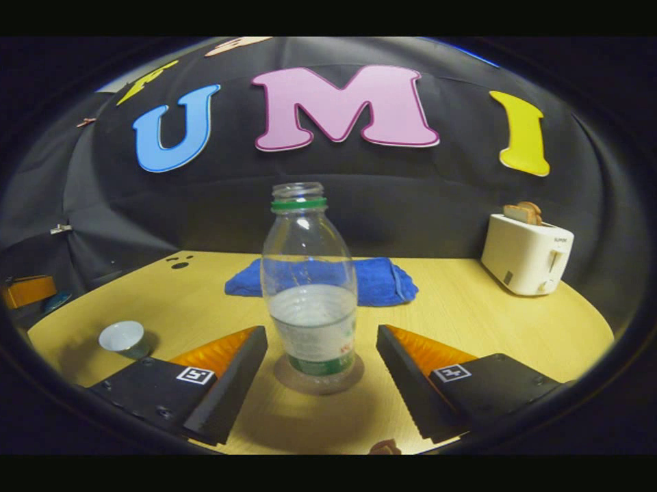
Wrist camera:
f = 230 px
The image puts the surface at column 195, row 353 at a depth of 0.091 metres.
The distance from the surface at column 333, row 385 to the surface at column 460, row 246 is 0.542 metres.
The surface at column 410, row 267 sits 0.512 metres from the camera.
